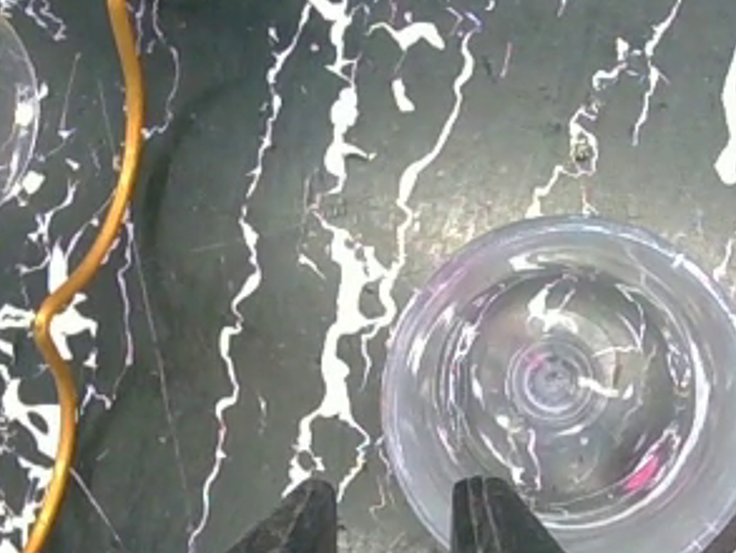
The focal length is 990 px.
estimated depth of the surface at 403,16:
336 millimetres.
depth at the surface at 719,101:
319 millimetres.
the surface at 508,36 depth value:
331 millimetres.
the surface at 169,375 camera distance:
341 millimetres.
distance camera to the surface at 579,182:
325 millimetres.
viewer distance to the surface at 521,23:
330 millimetres.
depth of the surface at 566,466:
286 millimetres.
